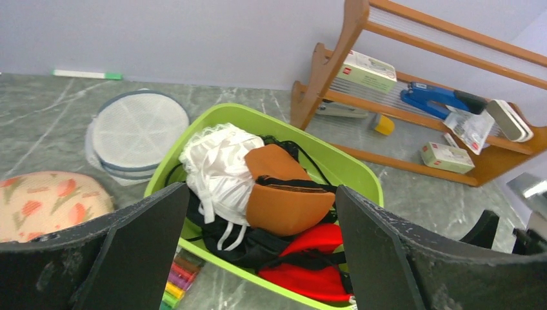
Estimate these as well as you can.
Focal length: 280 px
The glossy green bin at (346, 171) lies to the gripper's right.
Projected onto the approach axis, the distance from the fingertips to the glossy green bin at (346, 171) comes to 9.5 inches.
